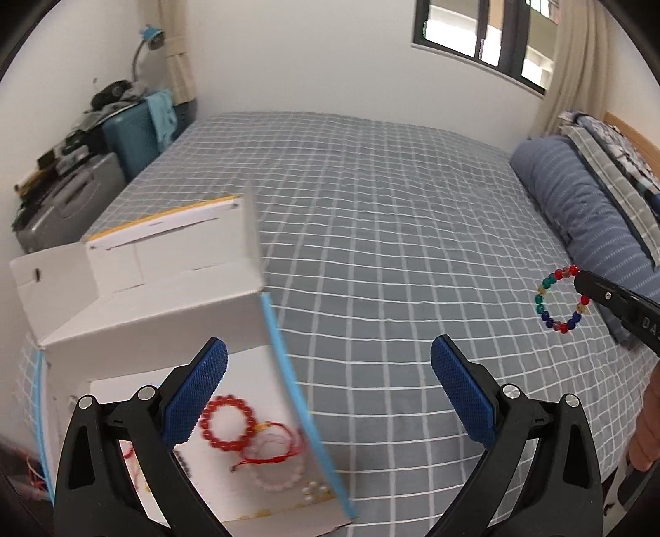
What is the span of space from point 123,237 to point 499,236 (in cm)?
85.1

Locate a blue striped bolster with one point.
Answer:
(586, 207)

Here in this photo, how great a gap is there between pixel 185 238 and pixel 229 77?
3.033 feet

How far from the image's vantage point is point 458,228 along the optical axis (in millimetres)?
560

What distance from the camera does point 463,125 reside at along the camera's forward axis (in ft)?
2.92

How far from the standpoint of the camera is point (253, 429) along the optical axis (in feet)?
0.81

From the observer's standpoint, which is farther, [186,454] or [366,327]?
[366,327]

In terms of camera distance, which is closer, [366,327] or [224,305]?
[224,305]

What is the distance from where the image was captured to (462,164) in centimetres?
79.2

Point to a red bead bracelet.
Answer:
(228, 422)

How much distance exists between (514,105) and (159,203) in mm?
1458

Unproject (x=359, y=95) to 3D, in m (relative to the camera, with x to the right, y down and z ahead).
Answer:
(0.131, -0.736, 0.874)

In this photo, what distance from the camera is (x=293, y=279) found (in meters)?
0.41

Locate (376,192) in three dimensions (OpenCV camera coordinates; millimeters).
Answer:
(126, -205, 630)

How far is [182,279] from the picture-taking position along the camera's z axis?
0.39 m

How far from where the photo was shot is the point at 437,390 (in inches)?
11.47

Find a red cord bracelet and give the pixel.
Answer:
(277, 446)

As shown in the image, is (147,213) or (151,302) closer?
(151,302)

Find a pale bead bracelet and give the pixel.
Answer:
(281, 479)

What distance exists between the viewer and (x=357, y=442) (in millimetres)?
248

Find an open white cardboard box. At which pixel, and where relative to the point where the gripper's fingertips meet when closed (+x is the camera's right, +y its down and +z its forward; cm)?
[157,318], offset (-17.2, 1.3, 8.0)

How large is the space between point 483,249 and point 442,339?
1.712 feet
